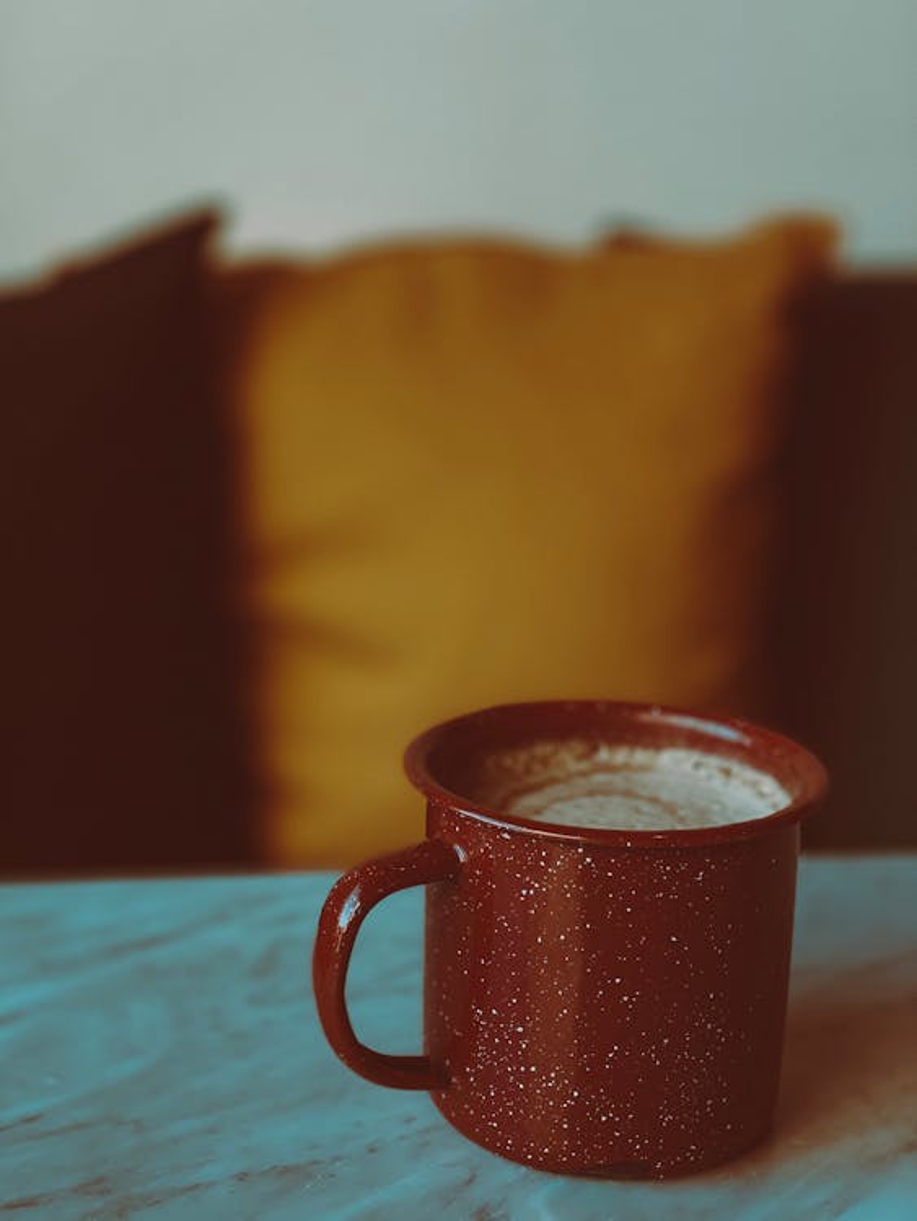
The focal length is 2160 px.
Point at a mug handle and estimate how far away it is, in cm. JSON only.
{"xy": [339, 951], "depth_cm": 44.7}
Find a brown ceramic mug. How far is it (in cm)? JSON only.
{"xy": [587, 951], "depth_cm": 44.0}
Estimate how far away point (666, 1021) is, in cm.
44.3
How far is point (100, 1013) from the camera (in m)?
0.540
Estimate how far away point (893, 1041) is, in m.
0.529
